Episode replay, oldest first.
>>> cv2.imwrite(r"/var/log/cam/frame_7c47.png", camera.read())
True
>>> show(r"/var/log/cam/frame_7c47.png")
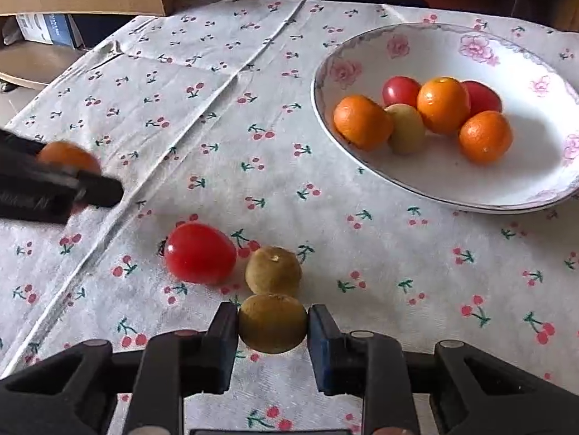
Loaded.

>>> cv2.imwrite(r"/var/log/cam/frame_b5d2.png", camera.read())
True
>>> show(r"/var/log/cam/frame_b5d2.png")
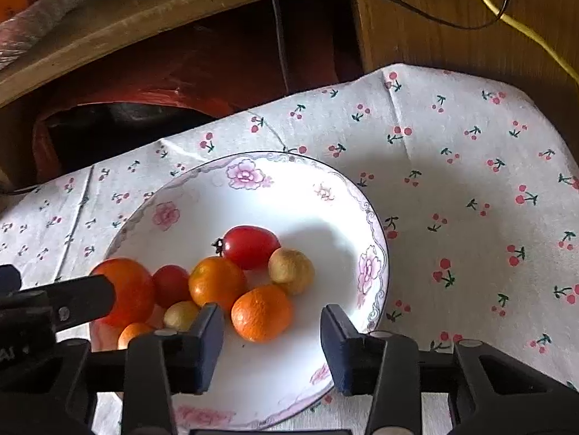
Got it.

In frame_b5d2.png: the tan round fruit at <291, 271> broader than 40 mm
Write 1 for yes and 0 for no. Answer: 0
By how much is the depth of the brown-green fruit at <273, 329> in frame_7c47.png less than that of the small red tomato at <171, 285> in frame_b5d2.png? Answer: 109 mm.
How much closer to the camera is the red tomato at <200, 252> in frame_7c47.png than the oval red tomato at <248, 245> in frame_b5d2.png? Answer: 49 mm.
